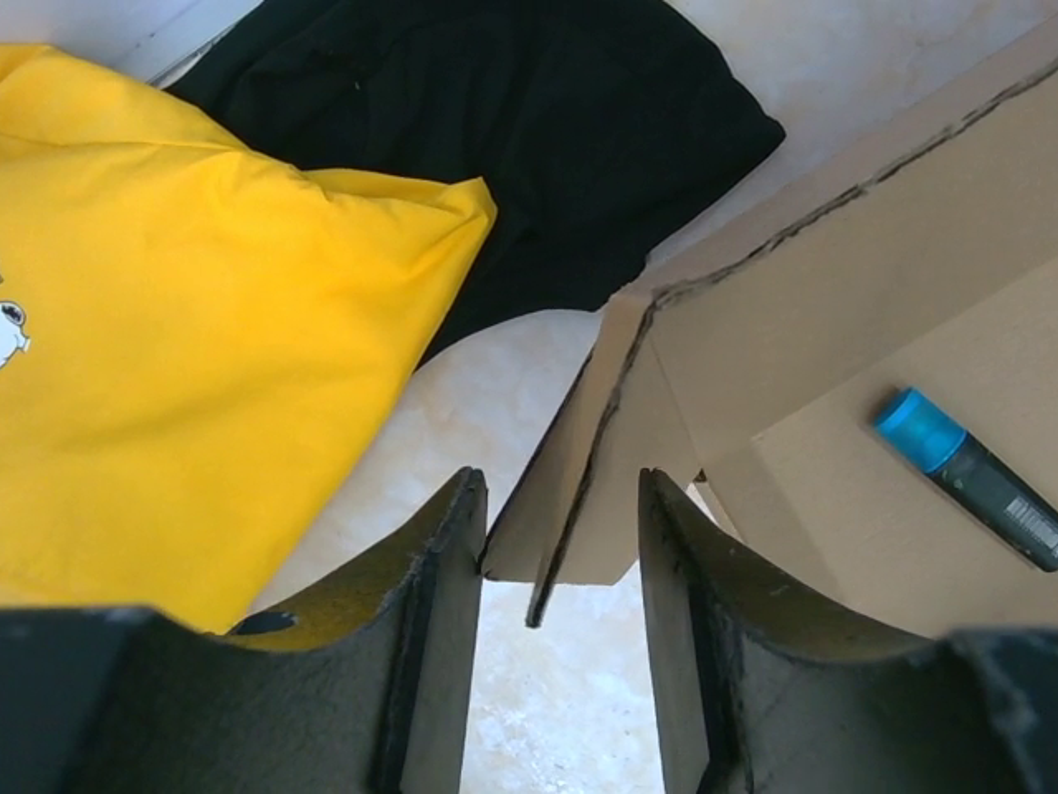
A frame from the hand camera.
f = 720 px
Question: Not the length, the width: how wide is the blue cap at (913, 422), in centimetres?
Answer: 3.6 cm.

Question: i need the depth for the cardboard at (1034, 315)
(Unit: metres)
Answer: 0.333 m.

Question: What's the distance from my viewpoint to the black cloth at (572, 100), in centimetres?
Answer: 34.1 cm.

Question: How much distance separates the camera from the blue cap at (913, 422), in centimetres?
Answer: 32.3 cm.

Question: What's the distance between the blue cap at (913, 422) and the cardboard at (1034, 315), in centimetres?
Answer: 8.1 cm.

